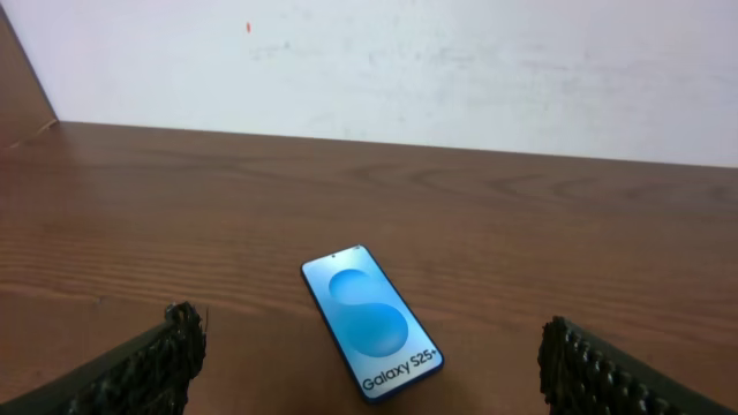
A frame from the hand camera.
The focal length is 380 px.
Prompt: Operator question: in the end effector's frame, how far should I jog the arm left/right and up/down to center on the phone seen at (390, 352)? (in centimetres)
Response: 1.6 centimetres right, 17.4 centimetres down

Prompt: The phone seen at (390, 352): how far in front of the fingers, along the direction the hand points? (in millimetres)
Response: 157 millimetres

